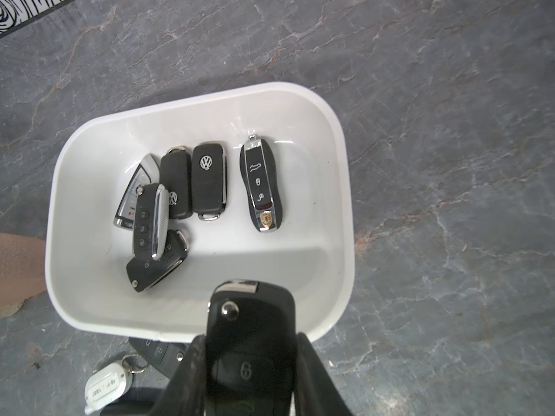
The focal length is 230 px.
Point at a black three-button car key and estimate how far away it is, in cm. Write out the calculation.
Location: (250, 340)
Endpoints: (206, 348), (297, 349)
Size in the image = sqrt((297 - 206)**2 + (349 - 348)**2) = 91 px
True size ~ 3.2 cm
Depth = focal length * true size / size in the image = 230 * 3.2 / 91 = 8.1 cm
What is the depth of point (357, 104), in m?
0.210
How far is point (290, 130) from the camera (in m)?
0.205
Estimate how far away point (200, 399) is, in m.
0.077
